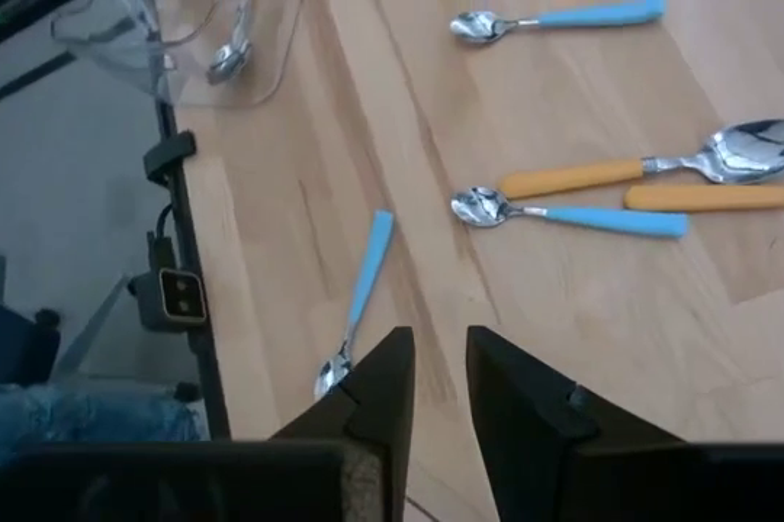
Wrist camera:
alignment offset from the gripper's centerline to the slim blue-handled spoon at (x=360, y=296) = left: 35 mm, down: 95 mm
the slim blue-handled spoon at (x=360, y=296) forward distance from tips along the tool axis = 236 mm
